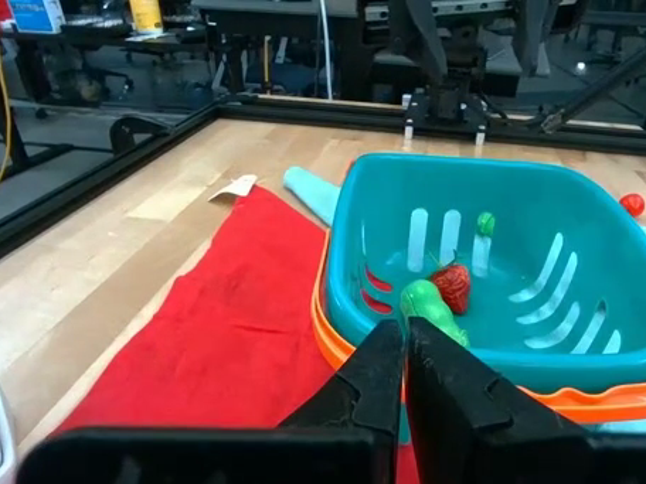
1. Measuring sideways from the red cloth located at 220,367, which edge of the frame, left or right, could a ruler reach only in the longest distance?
right
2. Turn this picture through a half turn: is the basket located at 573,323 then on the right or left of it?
left
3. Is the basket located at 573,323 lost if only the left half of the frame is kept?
yes
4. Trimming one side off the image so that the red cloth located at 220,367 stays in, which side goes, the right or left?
right
